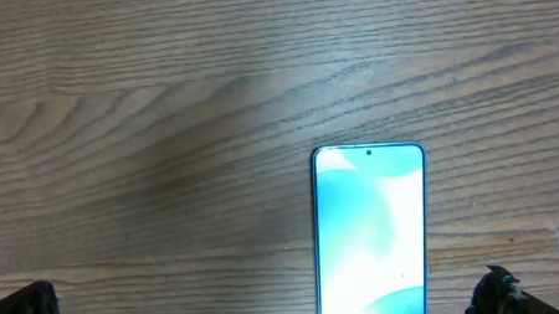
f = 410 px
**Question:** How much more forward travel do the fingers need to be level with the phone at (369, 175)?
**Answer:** about 0.170 m

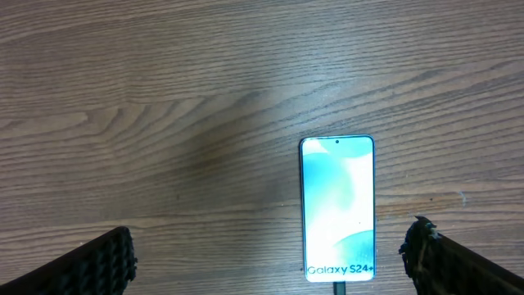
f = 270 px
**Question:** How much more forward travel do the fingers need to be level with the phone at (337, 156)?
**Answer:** about 0.170 m

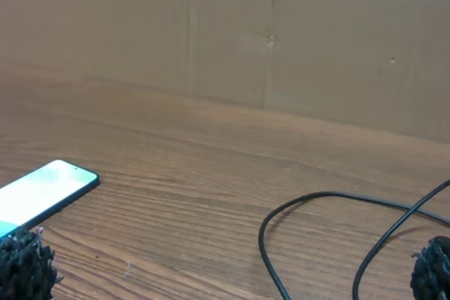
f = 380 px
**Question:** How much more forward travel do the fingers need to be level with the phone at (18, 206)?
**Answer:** about 0.239 m

